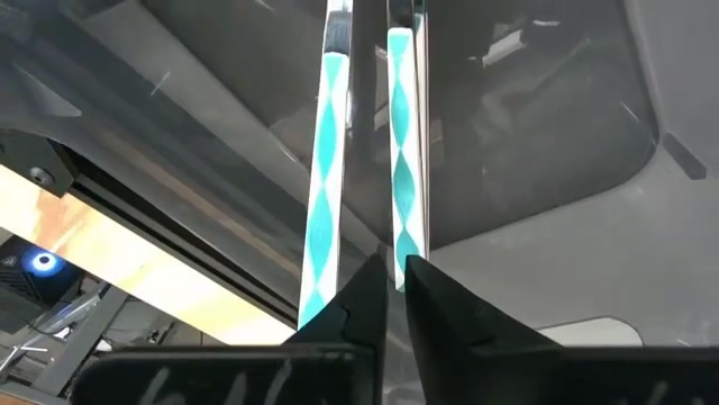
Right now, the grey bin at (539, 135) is 74 mm from the gripper tips.
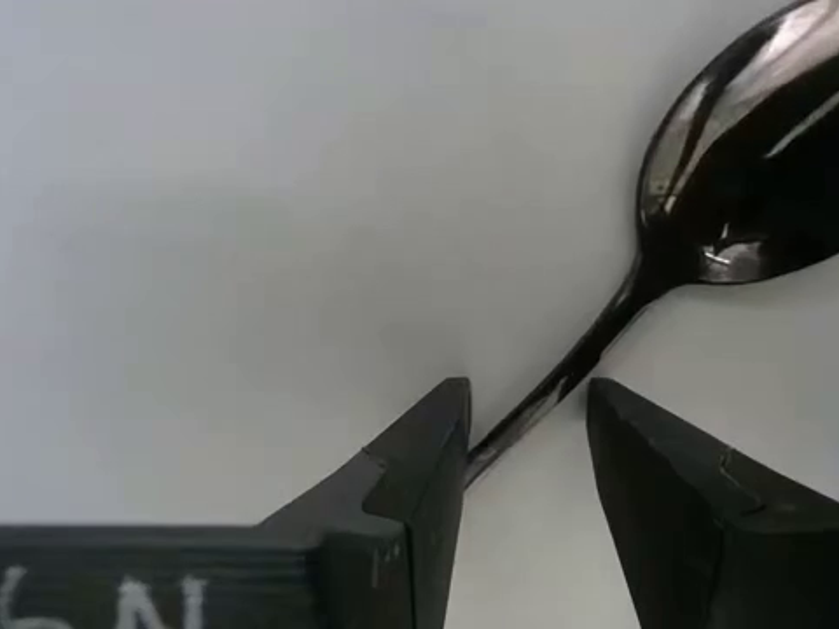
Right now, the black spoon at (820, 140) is 64 mm from the gripper tips.
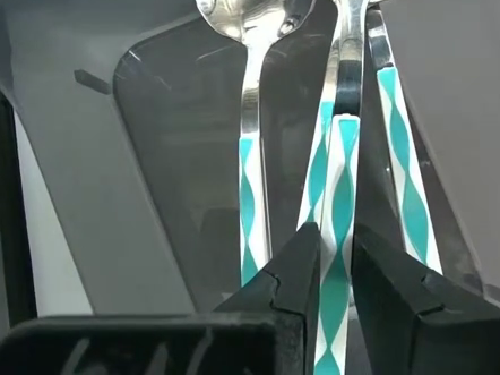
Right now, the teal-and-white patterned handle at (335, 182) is 19 mm from the gripper tips.
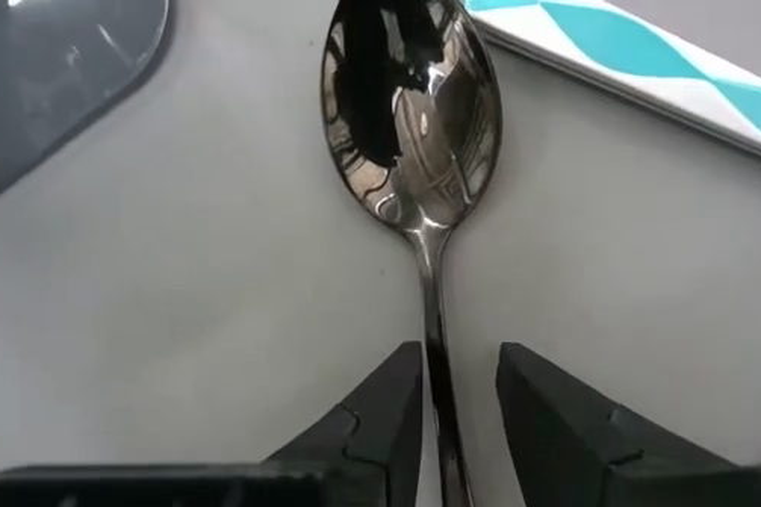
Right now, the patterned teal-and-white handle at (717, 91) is 73 mm from the gripper tips.
